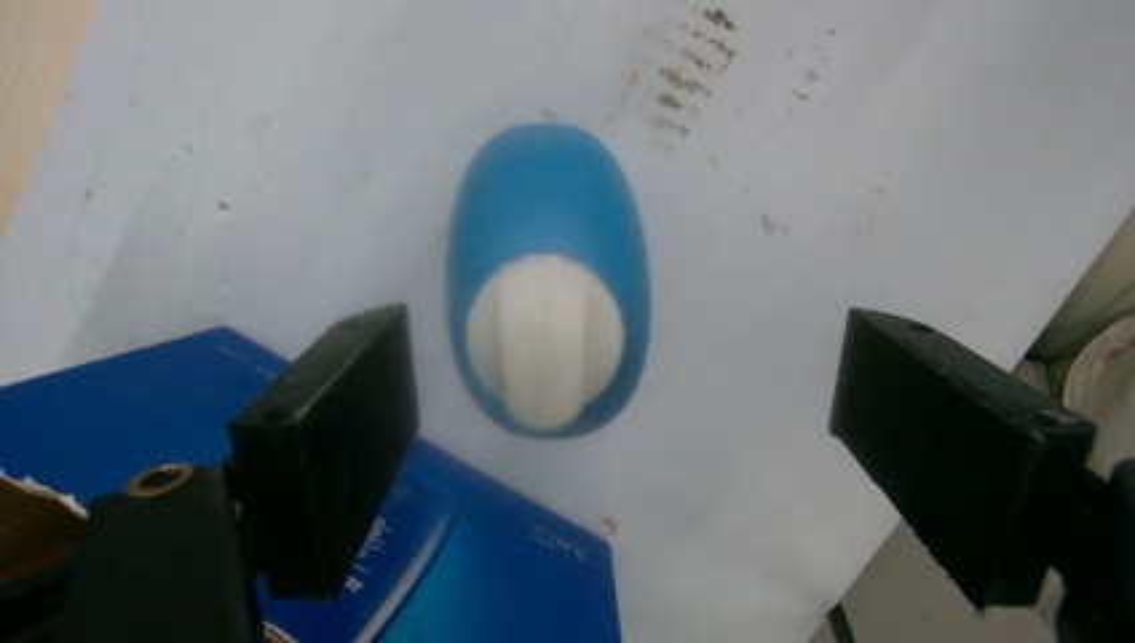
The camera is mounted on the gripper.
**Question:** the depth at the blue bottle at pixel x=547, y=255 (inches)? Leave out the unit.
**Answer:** 4.8

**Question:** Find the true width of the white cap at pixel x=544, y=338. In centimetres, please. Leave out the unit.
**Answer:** 3.3

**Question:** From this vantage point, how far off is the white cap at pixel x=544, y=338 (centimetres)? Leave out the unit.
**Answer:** 11.3

